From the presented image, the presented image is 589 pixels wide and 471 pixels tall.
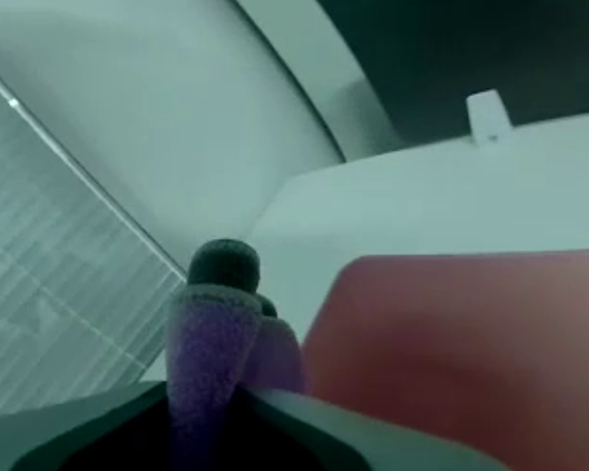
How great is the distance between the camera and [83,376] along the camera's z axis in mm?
314

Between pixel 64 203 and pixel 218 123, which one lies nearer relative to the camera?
pixel 64 203

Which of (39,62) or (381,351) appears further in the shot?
(39,62)

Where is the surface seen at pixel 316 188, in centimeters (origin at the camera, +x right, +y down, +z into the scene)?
(3.6, -7.4, 46.8)

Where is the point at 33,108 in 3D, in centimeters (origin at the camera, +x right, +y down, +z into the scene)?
(-32.4, -17.6, 25.9)

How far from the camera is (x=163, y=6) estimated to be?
1.311 ft

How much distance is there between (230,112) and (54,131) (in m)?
0.294

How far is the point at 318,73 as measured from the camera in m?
0.524

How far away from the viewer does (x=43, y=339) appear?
27.9 cm

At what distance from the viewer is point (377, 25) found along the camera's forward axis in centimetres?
27.3

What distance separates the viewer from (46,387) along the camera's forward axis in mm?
273

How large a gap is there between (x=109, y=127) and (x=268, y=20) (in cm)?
34.8

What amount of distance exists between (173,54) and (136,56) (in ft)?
0.217

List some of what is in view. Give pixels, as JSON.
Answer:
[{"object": "purple cloth", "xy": [194, 414]}]

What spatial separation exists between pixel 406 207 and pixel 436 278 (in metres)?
0.108

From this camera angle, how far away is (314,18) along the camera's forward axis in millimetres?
454

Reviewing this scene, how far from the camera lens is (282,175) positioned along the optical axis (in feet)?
1.842

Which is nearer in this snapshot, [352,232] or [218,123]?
[352,232]
